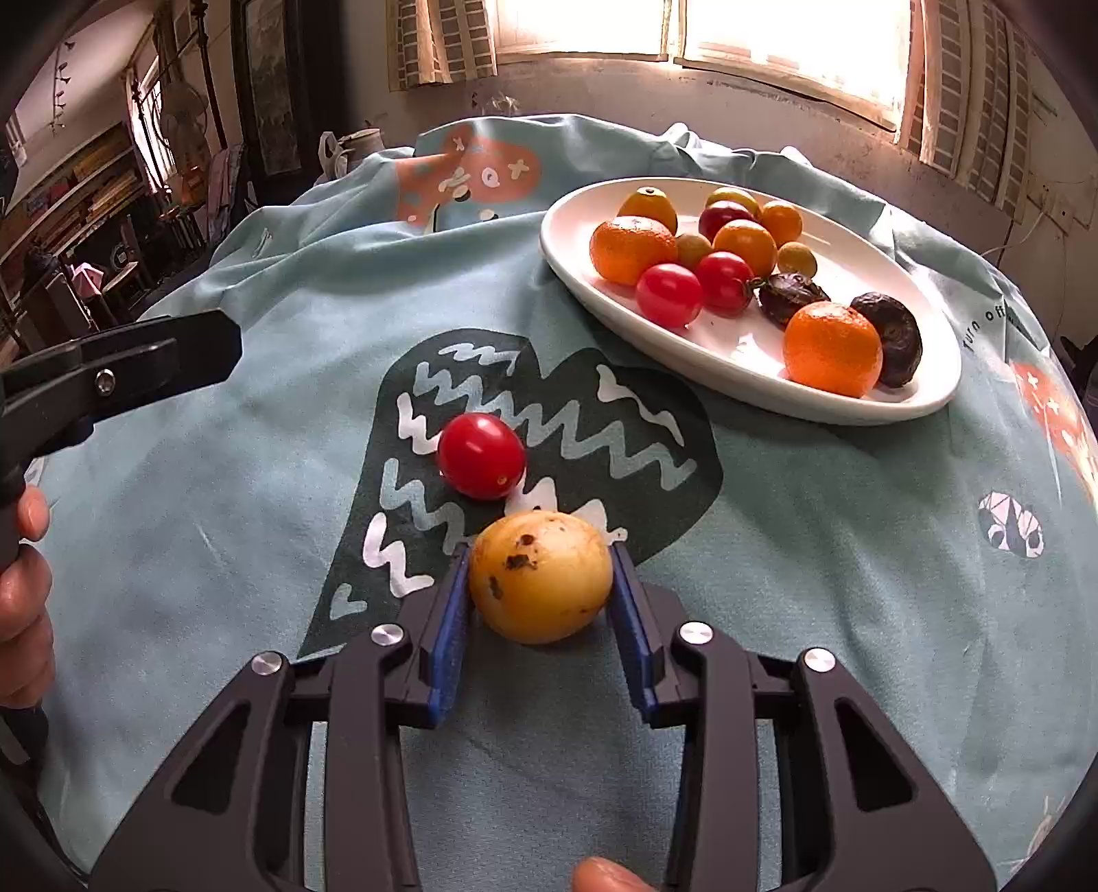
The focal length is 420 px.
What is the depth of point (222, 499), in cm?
14.4
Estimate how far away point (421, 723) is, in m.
0.062
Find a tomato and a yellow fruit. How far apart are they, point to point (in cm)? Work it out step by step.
Tomato: pixel (482, 456), depth ≈ 13.1 cm
Yellow fruit: pixel (650, 202), depth ≈ 20.6 cm
Gap across the image ≈ 16.3 cm
Depth gap = 20.6 − 13.1 = 7.5 cm
Total distance = √(gap across the image² + depth gap²) = √(16.3² + 7.5²) = 17.9 cm
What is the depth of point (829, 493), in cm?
12.9
